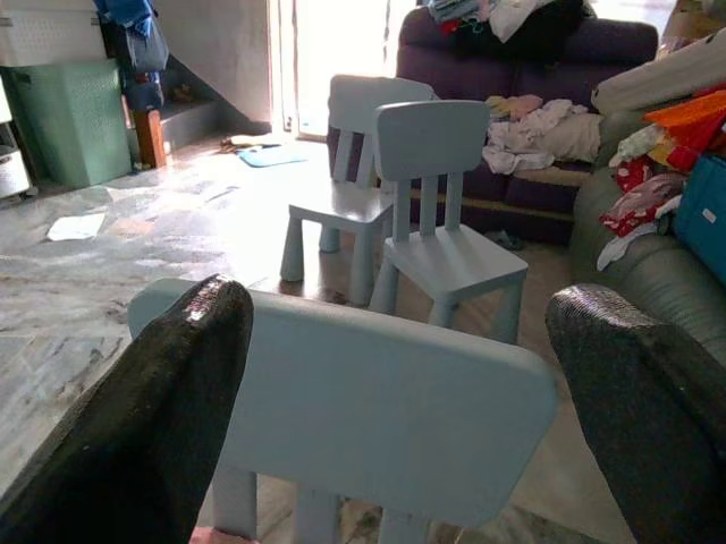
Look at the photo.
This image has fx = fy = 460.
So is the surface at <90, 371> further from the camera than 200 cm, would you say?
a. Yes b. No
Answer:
b
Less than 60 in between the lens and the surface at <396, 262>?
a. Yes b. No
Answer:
a
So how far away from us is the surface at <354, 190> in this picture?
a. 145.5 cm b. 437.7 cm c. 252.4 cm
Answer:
a
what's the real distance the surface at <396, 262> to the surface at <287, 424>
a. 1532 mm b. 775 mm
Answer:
b
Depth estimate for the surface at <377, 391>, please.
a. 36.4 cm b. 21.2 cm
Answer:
a
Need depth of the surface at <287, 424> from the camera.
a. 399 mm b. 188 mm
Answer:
a
